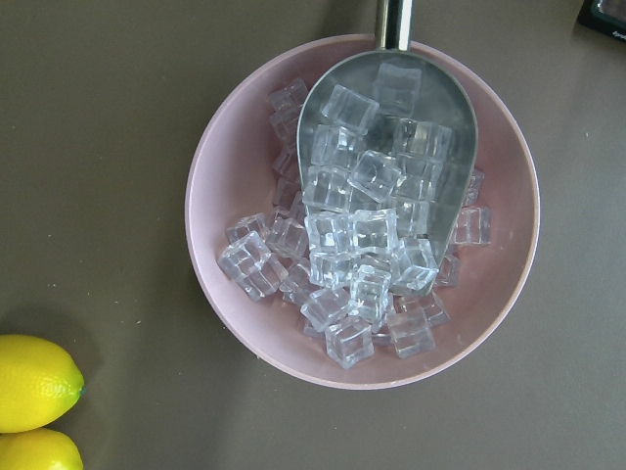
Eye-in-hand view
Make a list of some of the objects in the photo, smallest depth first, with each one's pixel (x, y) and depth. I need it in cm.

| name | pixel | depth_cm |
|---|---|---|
| clear ice cube | [396, 88] | 25.7 |
| clear ice cube | [418, 267] | 25.9 |
| clear ice cube | [431, 140] | 25.9 |
| clear ice cube | [376, 174] | 26.1 |
| clear ice cube | [372, 231] | 26.2 |
| clear ice cube | [345, 107] | 26.2 |
| clear ice cube | [333, 145] | 26.6 |
| clear ice cube | [327, 188] | 26.7 |
| clear ice cube | [329, 232] | 26.9 |
| clear ice cube | [330, 270] | 27.4 |
| clear ice cube | [348, 341] | 27.9 |
| clear ice cube | [325, 306] | 28.1 |
| clear ice cube | [411, 334] | 28.3 |
| clear ice cube | [293, 95] | 28.3 |
| clear ice cube | [472, 227] | 29.8 |
| pink bowl | [231, 177] | 29.8 |
| clear ice cube | [287, 238] | 30.2 |
| clear ice cube | [257, 222] | 30.7 |
| yellow lemon | [40, 381] | 31.9 |
| yellow lemon | [41, 448] | 32.6 |

